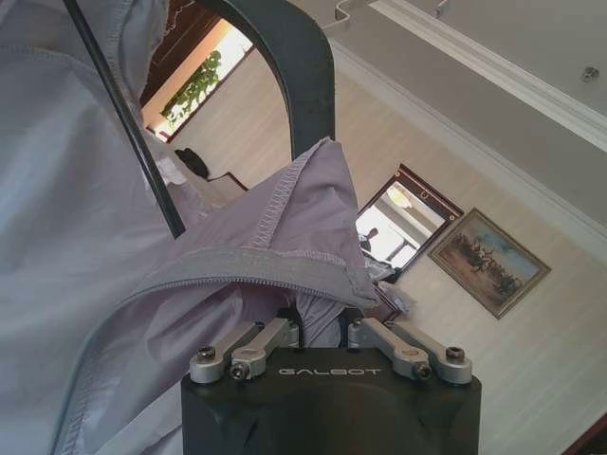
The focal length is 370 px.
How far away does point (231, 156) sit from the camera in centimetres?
432.7

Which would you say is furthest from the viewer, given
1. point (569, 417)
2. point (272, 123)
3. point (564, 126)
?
point (272, 123)

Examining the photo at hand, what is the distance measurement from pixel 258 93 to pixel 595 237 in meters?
3.657

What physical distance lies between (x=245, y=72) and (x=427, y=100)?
220.8 centimetres

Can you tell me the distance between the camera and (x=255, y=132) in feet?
14.111

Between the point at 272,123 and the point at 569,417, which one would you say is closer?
the point at 569,417

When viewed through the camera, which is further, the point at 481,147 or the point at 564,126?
the point at 481,147

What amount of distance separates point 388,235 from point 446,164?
2.932 ft

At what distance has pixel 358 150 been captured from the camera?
3881 mm

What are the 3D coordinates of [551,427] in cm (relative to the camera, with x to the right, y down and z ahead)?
(202.6, 158.4, 294.8)

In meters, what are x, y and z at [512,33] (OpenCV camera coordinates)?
(1.331, -1.225, 2.290)

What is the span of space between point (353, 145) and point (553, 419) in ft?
9.805

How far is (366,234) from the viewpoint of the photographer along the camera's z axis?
3610 mm

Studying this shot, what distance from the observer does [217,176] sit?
14.226ft

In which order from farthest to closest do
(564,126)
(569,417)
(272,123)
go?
(272,123), (569,417), (564,126)

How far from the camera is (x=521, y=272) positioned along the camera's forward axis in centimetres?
320.7

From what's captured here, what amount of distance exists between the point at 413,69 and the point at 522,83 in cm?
105.4

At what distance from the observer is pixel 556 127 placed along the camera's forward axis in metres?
2.500

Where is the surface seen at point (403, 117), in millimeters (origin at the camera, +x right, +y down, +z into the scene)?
(1075, -1162, 3805)

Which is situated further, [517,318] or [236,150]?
[236,150]

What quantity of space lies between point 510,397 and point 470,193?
5.886 ft

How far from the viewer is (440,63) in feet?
9.584

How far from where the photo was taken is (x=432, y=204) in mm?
3502
